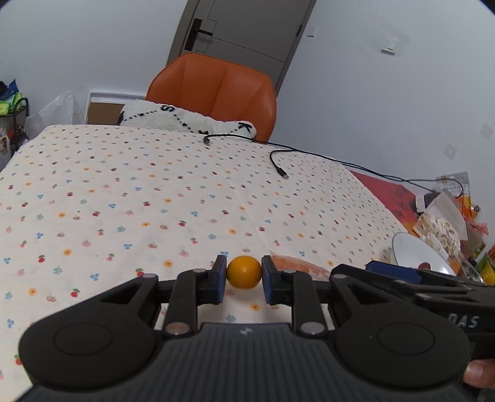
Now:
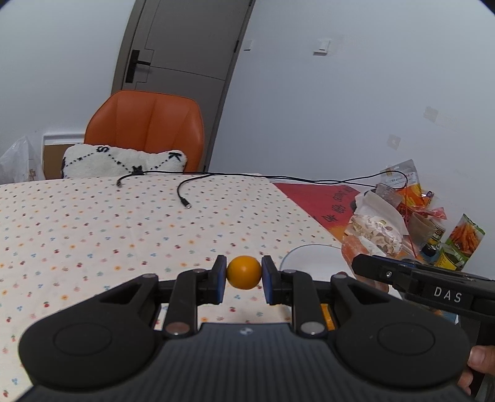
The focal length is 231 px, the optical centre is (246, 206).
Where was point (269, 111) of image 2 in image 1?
[330, 100]
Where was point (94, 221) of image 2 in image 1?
[189, 175]
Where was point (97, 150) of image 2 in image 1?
[162, 108]
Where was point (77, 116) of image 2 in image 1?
[129, 77]
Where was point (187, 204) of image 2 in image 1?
[284, 174]
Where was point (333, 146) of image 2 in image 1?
[393, 145]
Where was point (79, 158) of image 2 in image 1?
[141, 114]
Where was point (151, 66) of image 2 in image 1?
[213, 36]
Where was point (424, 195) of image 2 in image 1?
[472, 208]
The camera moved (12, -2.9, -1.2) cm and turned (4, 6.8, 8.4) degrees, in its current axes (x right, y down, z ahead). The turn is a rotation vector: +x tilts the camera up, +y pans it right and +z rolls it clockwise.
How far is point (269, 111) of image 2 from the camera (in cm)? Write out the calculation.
Match in image 1: (330, 100)
Lens distortion: too large to triangulate
Estimated depth ≈ 130.3 cm
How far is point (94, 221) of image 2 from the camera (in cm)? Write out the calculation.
Match in image 1: (189, 175)
Lens distortion: too large to triangulate
Estimated depth ≈ 30.1 cm
